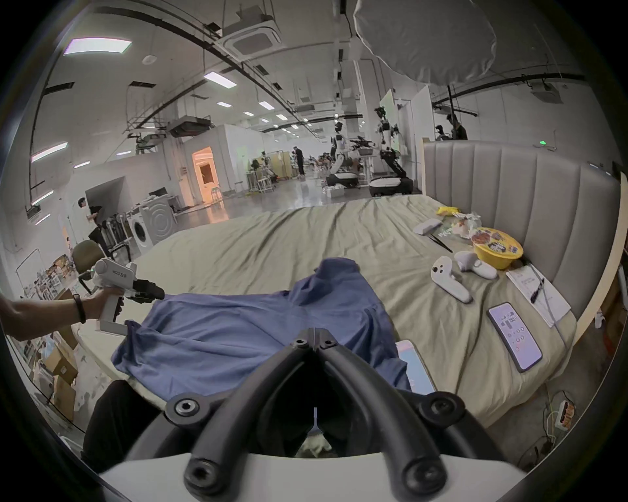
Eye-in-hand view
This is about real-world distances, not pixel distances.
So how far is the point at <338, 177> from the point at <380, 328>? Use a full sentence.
The vector from the point at <338, 177> to the point at <380, 328> has a length of 3.975 m.
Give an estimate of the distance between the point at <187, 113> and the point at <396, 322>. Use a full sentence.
The 3D distance between the point at <187, 113> and the point at <396, 322> comes to 8.679 m.
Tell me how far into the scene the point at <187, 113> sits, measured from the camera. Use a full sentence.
Along the camera's viewing axis, the point at <187, 113> is 4.736 m out.
